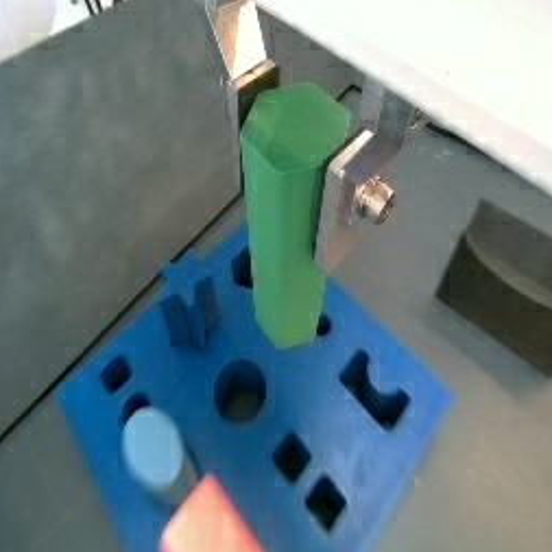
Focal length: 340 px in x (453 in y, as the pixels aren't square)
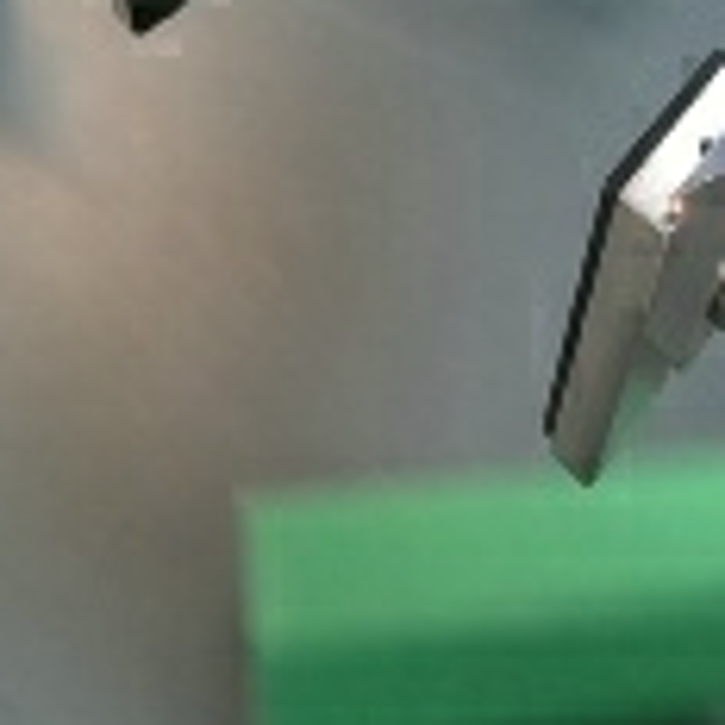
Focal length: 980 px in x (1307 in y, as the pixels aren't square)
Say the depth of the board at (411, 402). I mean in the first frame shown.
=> 26.7 centimeters
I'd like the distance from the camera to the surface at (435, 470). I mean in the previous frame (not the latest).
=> 29.1 centimeters
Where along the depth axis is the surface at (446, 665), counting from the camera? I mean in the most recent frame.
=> 17.8 centimeters
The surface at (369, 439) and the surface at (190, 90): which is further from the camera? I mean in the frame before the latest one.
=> the surface at (190, 90)
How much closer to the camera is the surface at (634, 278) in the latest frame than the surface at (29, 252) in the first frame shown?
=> 20.5 centimeters
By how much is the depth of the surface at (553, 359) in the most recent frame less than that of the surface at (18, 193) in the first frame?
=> 6.5 centimeters
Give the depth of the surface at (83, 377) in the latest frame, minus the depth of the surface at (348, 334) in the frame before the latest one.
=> -6.4 centimeters
